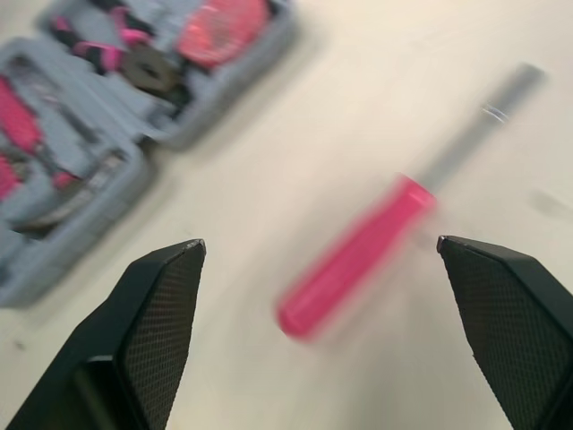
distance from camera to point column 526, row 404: 6.6 cm.
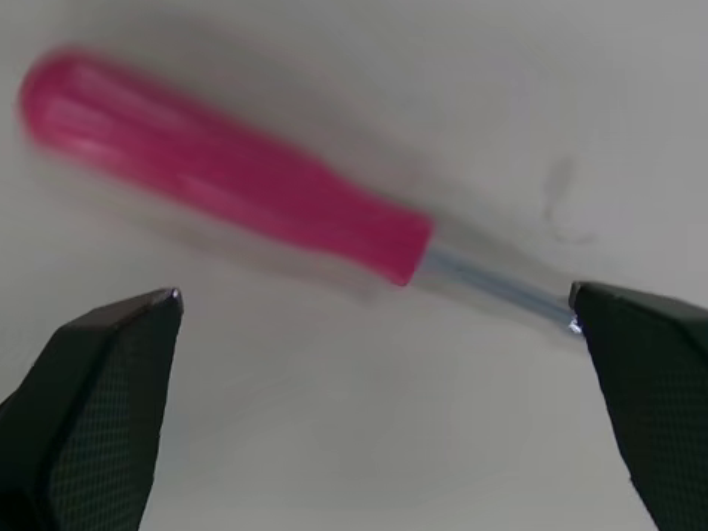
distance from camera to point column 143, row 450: 7.9 cm.
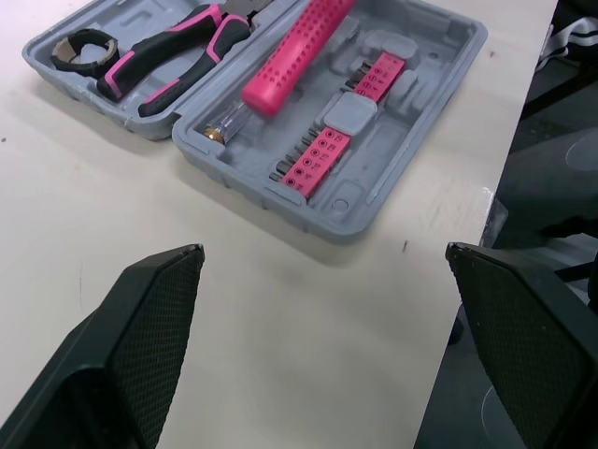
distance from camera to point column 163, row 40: 23.5 cm.
